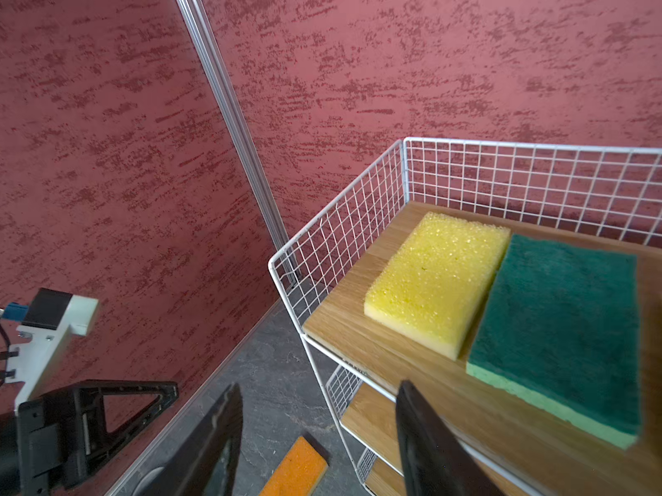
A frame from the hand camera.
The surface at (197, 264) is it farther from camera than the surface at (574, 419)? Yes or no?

Yes.

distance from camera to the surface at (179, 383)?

68.3 centimeters.

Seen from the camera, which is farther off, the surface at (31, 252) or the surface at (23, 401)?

The surface at (31, 252).

